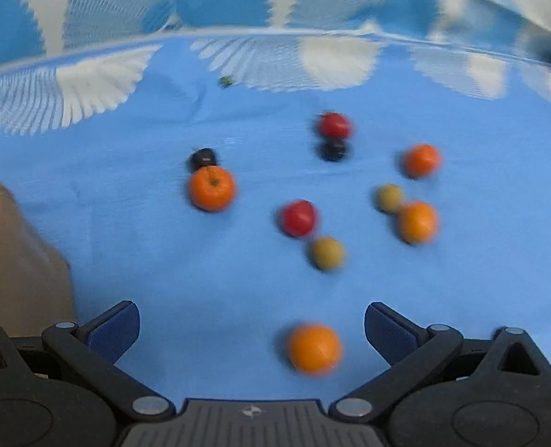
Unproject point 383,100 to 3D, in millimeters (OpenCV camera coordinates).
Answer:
(135, -152, 397)

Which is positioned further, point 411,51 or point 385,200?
point 411,51

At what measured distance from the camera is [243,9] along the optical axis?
392 mm

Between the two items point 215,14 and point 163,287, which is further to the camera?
point 215,14

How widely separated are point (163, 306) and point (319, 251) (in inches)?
5.19

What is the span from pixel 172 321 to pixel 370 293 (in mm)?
164

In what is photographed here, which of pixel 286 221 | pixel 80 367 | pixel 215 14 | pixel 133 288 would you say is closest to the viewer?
pixel 80 367

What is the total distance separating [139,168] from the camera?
305 mm

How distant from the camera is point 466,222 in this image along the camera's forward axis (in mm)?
333

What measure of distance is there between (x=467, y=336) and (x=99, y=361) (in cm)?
30.8

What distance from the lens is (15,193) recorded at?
0.901ft

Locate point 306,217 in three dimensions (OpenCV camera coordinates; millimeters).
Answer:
(25, -5, 286)

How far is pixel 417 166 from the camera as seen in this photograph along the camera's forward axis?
33.1cm

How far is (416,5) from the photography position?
0.442 metres

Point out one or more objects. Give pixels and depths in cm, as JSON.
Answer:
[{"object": "bed", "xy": [496, 282], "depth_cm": 30.4}]

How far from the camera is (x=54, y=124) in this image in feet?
1.030

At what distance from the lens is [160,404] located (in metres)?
0.059

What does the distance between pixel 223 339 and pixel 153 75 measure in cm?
28.9
